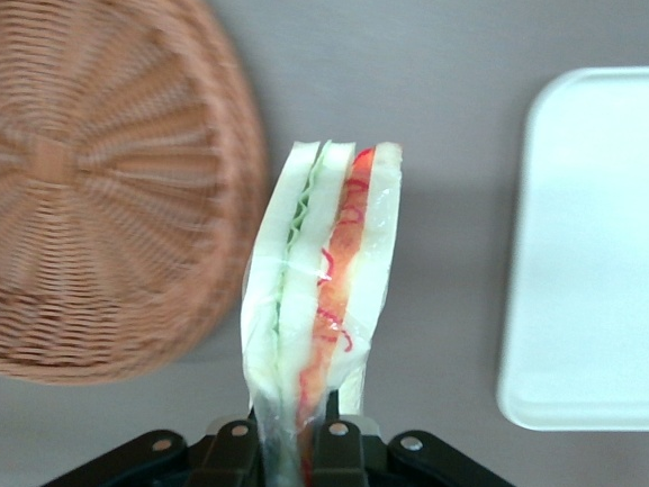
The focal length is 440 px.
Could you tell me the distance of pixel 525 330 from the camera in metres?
0.32

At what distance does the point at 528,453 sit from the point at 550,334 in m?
0.11

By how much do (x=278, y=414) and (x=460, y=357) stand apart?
0.24m

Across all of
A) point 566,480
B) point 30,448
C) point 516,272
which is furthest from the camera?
point 30,448

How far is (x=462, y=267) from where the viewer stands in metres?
0.31

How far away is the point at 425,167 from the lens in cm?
29.5

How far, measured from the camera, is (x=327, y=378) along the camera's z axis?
137mm

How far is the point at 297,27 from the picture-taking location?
27.5 centimetres

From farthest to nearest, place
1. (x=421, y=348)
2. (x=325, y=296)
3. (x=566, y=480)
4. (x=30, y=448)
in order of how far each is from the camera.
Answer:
(x=30, y=448) → (x=566, y=480) → (x=421, y=348) → (x=325, y=296)

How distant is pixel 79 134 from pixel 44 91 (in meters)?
0.03

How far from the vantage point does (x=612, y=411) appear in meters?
0.34

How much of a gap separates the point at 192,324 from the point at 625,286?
30.5 centimetres

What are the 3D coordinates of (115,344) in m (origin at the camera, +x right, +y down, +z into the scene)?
(-0.146, 0.071, 0.306)

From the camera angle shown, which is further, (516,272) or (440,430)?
(440,430)

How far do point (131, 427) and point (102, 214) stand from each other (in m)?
0.19

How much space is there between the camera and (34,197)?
30.4 centimetres

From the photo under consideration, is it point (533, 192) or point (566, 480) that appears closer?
point (533, 192)

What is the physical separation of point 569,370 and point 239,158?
0.962ft

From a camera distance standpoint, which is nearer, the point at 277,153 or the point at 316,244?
the point at 316,244

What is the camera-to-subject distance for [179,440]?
111mm

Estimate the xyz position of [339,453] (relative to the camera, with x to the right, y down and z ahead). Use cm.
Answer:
(0.4, 5.1, 10.4)

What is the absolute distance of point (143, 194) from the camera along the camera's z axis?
0.978ft

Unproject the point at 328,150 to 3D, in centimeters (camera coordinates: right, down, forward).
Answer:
(0.2, -3.9, 18.3)
